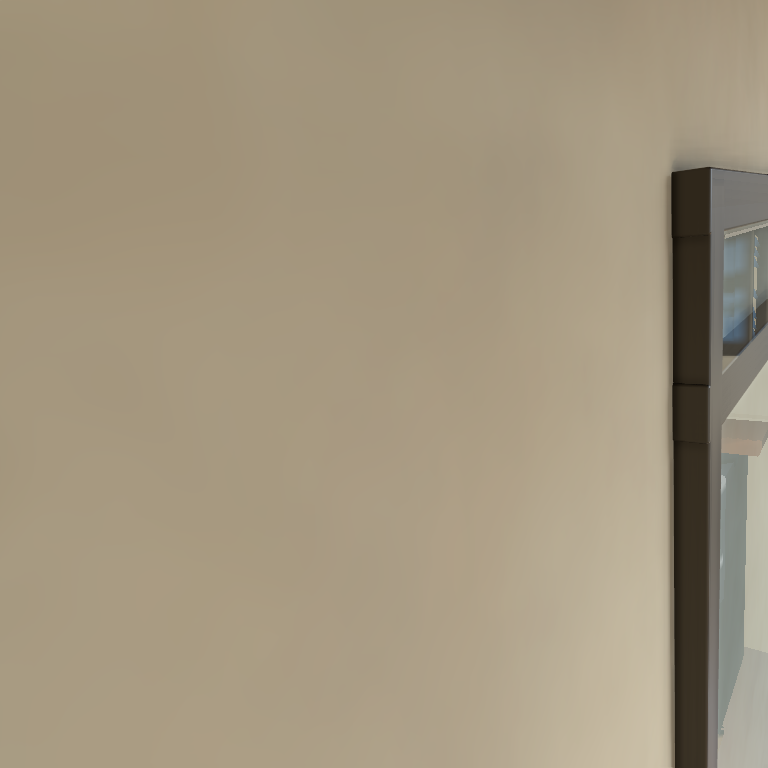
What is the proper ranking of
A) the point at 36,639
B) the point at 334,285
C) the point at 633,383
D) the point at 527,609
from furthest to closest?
the point at 633,383 → the point at 527,609 → the point at 334,285 → the point at 36,639

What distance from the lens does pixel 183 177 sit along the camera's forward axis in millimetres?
107

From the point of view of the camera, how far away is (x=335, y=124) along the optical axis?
136mm

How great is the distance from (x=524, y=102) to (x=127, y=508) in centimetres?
17.5

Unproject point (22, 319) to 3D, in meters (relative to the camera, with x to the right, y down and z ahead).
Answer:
(-0.051, -0.009, 0.088)

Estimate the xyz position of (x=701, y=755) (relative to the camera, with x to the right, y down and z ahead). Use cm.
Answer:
(21.1, 24.7, 41.8)

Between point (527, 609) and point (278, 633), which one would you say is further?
point (527, 609)

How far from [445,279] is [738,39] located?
45.1 cm

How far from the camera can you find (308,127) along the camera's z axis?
130mm

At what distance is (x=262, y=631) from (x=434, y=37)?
149mm

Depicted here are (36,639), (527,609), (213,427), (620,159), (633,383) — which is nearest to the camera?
(36,639)

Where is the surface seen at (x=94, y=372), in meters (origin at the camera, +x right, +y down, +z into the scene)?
(-0.045, -0.002, 0.097)

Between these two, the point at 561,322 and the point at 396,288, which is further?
the point at 561,322

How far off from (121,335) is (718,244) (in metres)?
0.354

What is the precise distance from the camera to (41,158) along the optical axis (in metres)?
0.089

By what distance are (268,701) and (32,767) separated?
47mm

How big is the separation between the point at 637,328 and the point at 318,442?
22.9 cm

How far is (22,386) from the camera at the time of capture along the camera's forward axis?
0.291ft

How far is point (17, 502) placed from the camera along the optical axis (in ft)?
0.292

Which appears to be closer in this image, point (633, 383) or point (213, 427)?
point (213, 427)

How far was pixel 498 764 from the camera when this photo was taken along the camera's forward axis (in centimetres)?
21.5

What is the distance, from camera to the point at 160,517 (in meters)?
0.107

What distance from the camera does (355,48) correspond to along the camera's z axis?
0.140 meters
